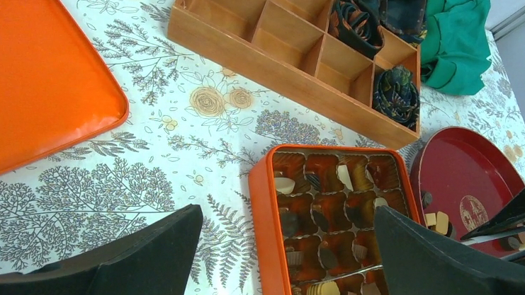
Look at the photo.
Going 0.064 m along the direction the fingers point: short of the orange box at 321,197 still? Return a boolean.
True
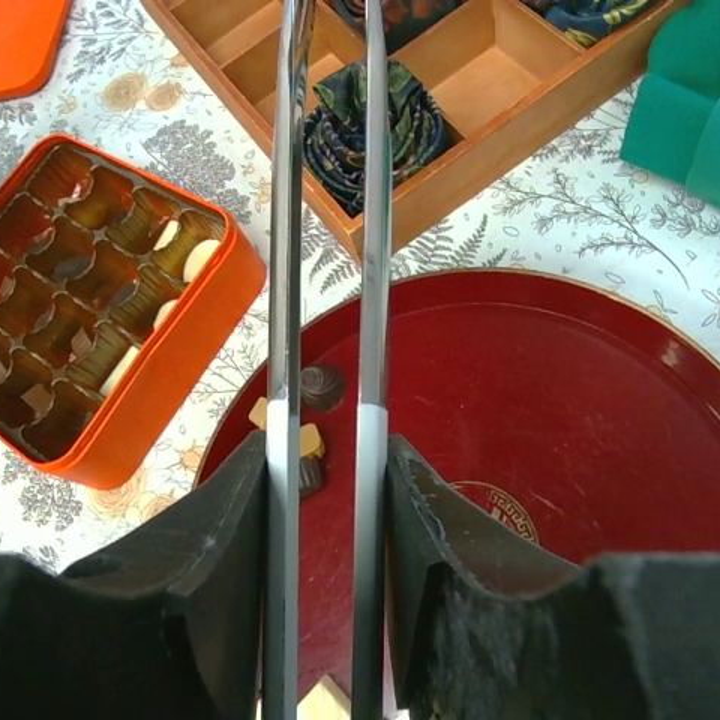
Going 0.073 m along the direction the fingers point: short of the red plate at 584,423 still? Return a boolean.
True
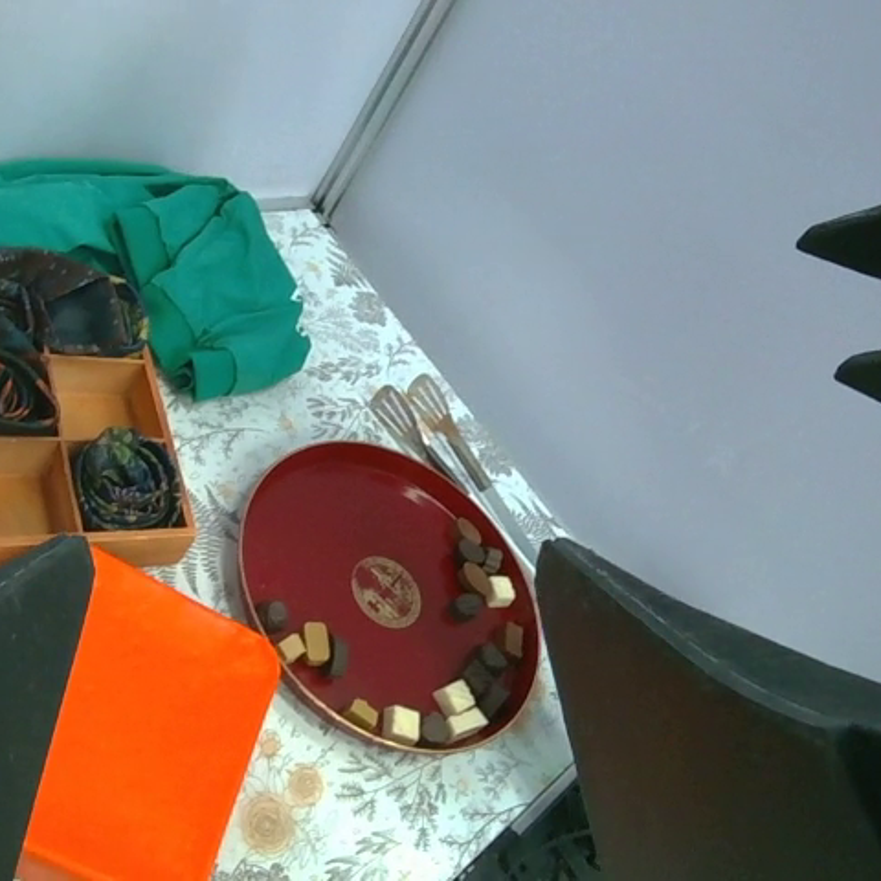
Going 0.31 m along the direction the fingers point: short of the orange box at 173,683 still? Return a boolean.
False
